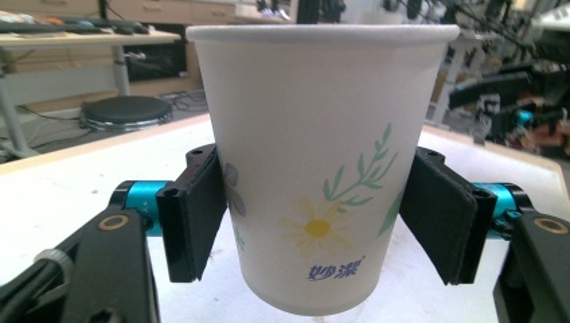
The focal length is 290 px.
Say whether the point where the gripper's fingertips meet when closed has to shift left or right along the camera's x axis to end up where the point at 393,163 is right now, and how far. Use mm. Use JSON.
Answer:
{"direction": "right", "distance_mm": 18}

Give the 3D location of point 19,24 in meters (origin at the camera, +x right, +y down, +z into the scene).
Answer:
(-1.049, -0.539, 1.148)

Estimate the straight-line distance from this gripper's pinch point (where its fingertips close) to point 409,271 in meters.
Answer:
0.187

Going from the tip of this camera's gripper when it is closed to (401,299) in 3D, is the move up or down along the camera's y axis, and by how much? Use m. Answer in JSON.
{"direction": "down", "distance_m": 0.098}

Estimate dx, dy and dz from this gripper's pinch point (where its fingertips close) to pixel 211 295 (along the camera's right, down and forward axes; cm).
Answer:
(-6.2, 8.9, 9.6)

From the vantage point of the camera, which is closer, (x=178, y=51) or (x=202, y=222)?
(x=202, y=222)

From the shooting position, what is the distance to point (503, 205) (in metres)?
0.074

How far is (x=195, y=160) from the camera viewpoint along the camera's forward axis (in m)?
0.087

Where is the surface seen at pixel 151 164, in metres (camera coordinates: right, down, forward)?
(-0.166, 0.004, 0.361)

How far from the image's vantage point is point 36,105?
1.828 m

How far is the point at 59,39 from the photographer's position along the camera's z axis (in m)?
1.127

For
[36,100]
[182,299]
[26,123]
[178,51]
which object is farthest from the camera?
[178,51]

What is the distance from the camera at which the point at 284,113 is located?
64 mm

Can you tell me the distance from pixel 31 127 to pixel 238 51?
2.270m

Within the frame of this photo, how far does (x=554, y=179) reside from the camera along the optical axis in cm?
44.1

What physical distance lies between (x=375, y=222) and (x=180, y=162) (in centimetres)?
33.4

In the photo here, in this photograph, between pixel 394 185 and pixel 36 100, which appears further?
pixel 36 100

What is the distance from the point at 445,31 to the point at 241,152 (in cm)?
5.3

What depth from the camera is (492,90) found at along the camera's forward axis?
0.331 metres

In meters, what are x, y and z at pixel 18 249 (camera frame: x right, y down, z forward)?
(-0.210, 0.070, 0.229)

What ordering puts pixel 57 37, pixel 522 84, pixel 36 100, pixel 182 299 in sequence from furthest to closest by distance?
pixel 36 100 → pixel 57 37 → pixel 522 84 → pixel 182 299

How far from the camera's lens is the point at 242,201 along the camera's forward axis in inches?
3.23

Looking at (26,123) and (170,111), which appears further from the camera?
(26,123)

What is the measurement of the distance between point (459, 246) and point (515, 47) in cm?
178.5

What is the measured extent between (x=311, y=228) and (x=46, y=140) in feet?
6.769

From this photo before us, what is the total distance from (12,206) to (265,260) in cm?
31.0

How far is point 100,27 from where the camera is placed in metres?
1.387
